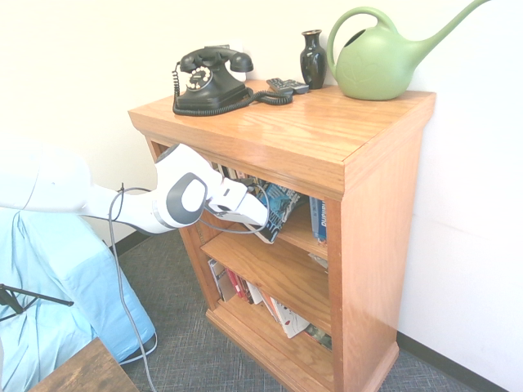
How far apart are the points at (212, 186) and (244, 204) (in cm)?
8.2
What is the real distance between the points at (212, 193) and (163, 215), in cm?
12.3
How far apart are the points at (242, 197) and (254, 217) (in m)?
0.053
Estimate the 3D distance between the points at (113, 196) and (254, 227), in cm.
33.2
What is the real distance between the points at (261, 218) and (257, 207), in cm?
2.9
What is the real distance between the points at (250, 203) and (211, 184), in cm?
9.5
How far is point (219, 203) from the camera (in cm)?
71.5
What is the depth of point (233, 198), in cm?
70.1
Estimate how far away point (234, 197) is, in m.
0.703
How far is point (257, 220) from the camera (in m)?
0.719
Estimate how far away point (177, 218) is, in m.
0.628
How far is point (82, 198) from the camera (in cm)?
51.7
